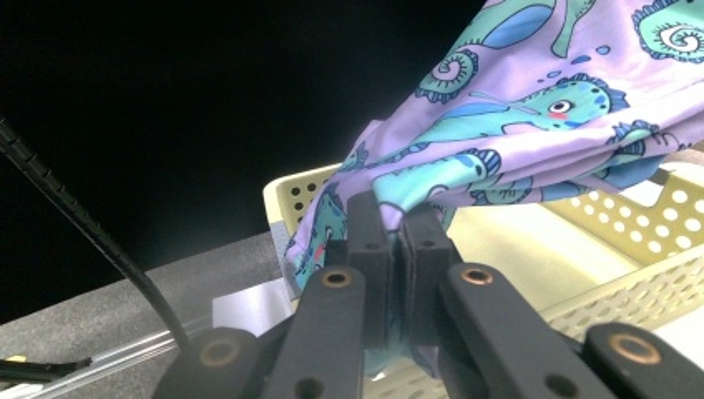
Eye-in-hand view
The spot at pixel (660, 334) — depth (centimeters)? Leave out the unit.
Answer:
24.7
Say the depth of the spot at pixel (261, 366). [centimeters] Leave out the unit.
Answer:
5.6
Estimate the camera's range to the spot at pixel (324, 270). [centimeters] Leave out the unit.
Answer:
7.3
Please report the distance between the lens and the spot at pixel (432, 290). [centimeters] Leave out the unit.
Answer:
7.9
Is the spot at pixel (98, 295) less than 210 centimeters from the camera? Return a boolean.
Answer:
True
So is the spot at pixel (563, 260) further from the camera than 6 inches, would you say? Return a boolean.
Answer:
True
